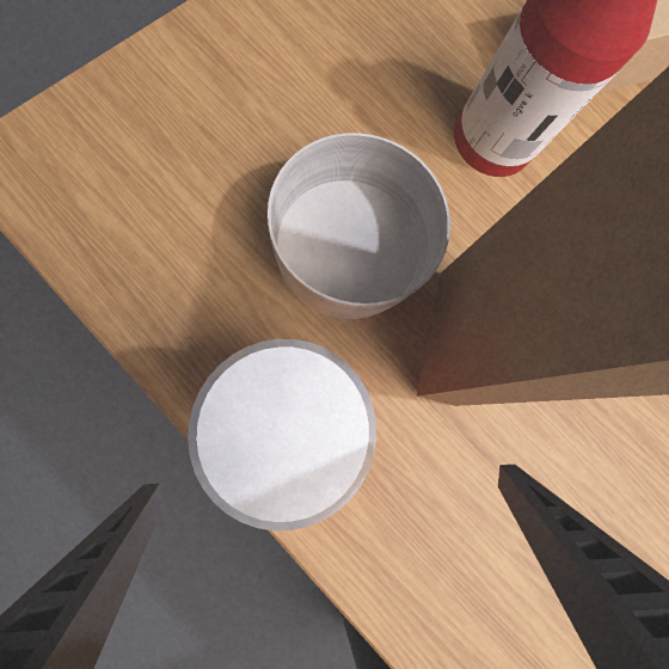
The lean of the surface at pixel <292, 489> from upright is 90 deg.
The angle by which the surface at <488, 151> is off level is 90 deg.
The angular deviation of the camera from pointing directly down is 12 deg.
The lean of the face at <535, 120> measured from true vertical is 0 deg.
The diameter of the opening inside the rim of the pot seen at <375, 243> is 105 mm.
